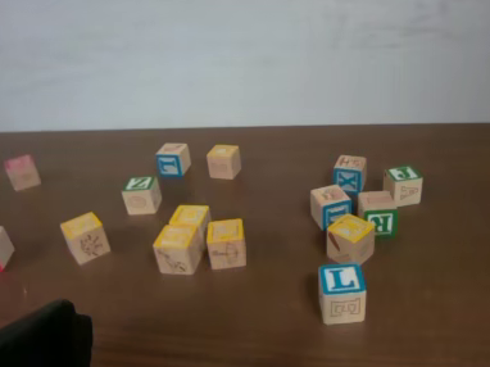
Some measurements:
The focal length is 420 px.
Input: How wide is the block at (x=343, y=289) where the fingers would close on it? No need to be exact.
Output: 3 cm
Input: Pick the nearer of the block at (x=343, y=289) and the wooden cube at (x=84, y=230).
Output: The block
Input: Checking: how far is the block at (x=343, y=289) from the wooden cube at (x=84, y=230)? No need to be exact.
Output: 24 cm
